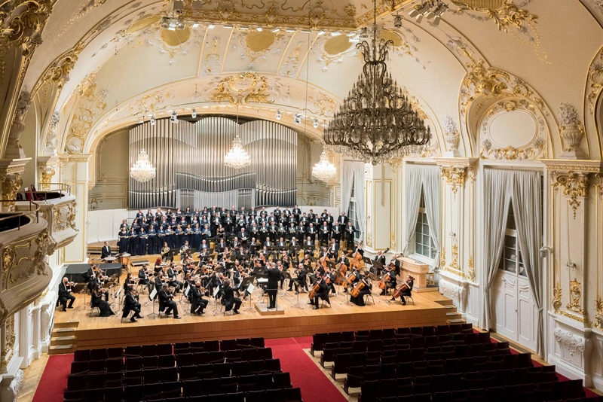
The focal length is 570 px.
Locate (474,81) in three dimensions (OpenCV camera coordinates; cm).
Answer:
(376, -260, 1228)

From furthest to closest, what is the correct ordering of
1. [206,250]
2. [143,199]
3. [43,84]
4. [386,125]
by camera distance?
1. [143,199]
2. [206,250]
3. [43,84]
4. [386,125]

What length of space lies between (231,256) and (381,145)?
27.7 ft

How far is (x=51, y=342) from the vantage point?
11977mm

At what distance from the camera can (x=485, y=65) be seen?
38.1 feet

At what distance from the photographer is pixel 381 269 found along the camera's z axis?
50.1 ft

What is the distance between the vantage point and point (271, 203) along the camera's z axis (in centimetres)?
2345

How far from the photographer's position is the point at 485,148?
13.6 meters

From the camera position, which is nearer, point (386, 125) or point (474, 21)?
point (386, 125)

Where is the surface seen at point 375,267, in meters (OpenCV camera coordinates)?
(2.03, 1.82, 15.43)

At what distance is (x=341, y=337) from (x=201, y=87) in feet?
26.5

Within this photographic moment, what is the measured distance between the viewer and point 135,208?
860 inches

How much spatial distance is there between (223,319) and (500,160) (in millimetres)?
7374

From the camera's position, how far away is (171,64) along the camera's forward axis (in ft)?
45.0

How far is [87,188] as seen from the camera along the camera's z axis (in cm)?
1580

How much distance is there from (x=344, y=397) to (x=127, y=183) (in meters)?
15.0

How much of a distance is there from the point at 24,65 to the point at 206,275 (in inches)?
315

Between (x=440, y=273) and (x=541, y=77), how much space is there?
630cm

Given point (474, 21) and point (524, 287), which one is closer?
point (474, 21)

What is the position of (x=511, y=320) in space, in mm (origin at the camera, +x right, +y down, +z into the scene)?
(4923, 2802, 13250)

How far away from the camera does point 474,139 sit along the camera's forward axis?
547 inches

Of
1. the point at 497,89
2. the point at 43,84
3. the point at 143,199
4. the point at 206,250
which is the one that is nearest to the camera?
the point at 43,84

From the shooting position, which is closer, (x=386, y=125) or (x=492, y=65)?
(x=386, y=125)
